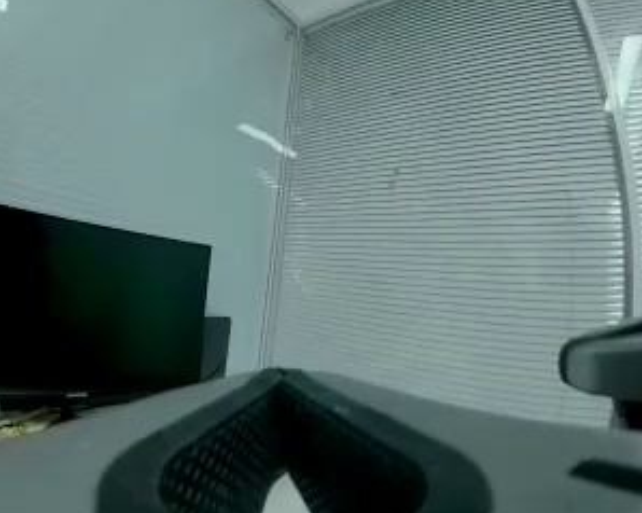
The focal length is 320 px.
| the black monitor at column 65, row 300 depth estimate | 0.537 meters. |
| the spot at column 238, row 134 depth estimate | 1.146 meters. |
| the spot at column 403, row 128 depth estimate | 1.112 meters. |
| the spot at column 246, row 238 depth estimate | 1.215 meters. |
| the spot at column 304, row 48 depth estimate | 1.395 meters. |
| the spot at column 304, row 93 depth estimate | 1.366 meters. |
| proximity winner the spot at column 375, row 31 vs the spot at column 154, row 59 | The spot at column 154, row 59. |
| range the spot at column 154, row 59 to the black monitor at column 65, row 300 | 0.773 meters. |
